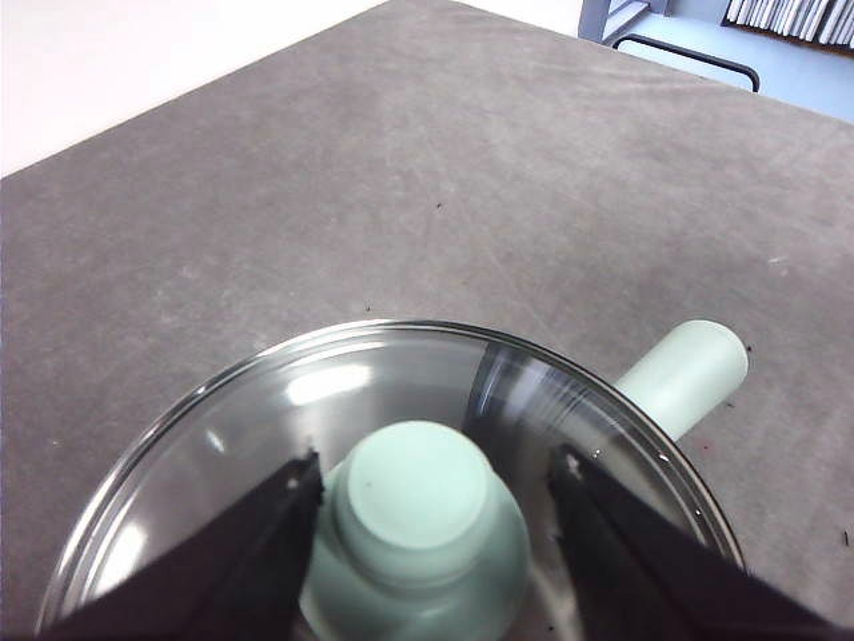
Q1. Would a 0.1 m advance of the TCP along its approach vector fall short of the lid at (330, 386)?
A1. no

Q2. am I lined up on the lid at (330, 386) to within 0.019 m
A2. no

